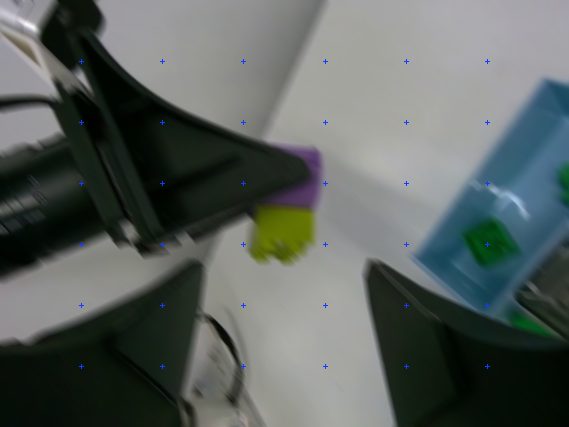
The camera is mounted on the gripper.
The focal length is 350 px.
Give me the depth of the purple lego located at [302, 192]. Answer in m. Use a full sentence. In camera coordinates, the purple lego located at [302, 192] has a depth of 0.187 m.
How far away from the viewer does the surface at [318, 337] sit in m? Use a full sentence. Measured from the camera, the surface at [318, 337] is 0.443 m away.
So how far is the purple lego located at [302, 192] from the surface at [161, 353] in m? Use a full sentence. The straight-line distance between the purple lego located at [302, 192] and the surface at [161, 353] is 0.111 m.
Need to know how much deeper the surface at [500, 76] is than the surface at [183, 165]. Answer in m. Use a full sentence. The camera's distance to the surface at [500, 76] is greater than its distance to the surface at [183, 165] by 0.176 m.
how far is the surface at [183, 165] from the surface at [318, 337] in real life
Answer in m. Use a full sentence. Measured point to point, the surface at [318, 337] and the surface at [183, 165] are 0.340 m apart.
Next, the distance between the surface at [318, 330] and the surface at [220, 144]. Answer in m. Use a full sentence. The vector from the surface at [318, 330] to the surface at [220, 144] has a length of 0.335 m.
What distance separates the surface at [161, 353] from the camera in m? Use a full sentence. In this image, the depth of the surface at [161, 353] is roughly 0.099 m.
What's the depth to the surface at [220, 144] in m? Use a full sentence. Relative to the camera, the surface at [220, 144] sits at a depth of 0.171 m.
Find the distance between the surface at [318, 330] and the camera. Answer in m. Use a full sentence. The depth at the surface at [318, 330] is 0.446 m.
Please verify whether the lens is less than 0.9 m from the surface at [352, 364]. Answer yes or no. Yes
